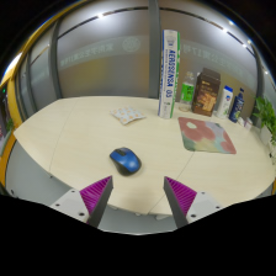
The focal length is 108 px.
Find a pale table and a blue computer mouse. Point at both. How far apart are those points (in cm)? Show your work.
Pale table: at (74, 135), depth ≈ 36.6 cm
Blue computer mouse: at (125, 159), depth ≈ 25.0 cm
Difference across the image ≈ 22.3 cm
Depth difference = 36.6 − 25.0 = 11.6 cm
Straight-line distance = √(difference across the image² + depth difference²) = √(22.3² + 11.6²) = 25.1 cm
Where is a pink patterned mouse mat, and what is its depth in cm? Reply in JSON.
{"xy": [206, 134], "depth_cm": 36.8}
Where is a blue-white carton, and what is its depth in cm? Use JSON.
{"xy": [225, 104], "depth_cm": 42.3}
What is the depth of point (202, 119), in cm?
46.9
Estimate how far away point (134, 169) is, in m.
0.242
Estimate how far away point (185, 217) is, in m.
0.063
